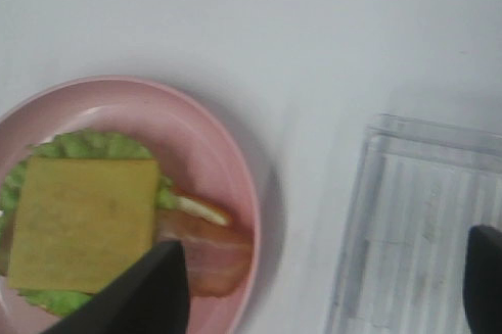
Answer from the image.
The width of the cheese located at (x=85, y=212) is 8.6 cm.
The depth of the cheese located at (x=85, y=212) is 31.2 cm.
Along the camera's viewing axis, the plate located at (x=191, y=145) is 33.8 cm out.
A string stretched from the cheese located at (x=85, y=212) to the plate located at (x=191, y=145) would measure 7.5 cm.
